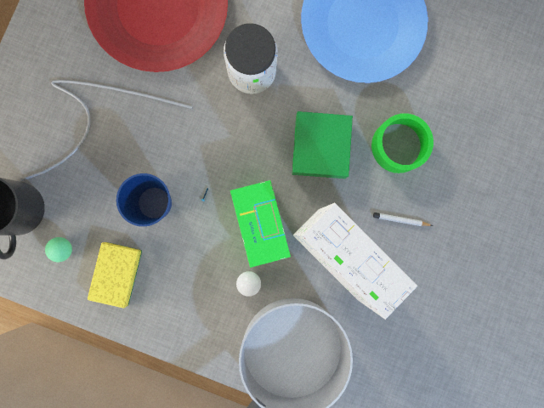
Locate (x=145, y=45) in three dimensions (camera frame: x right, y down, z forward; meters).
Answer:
(-0.209, -0.264, 0.965)

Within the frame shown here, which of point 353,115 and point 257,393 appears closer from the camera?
point 257,393

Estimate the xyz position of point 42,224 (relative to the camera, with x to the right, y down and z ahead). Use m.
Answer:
(-0.374, 0.034, 0.953)

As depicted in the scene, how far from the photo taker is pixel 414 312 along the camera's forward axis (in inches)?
37.65

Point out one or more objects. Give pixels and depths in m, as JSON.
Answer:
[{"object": "box", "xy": [260, 223], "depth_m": 0.893}, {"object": "cup", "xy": [144, 200], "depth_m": 0.954}, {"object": "ball", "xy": [248, 283], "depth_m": 0.914}]

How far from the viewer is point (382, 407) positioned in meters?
0.948

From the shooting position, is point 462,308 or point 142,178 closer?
point 142,178

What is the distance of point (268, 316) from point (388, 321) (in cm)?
20.2

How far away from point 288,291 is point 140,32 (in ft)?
1.626

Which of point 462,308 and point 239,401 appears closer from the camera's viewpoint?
point 462,308

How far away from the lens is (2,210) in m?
0.949

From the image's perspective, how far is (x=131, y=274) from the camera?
3.034 ft

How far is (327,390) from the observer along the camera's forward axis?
0.910 meters

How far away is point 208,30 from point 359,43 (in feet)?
0.838

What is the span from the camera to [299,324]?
37.33 inches

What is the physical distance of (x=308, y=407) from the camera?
2.897ft

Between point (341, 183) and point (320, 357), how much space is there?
0.291 meters

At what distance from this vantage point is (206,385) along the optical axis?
5.664ft
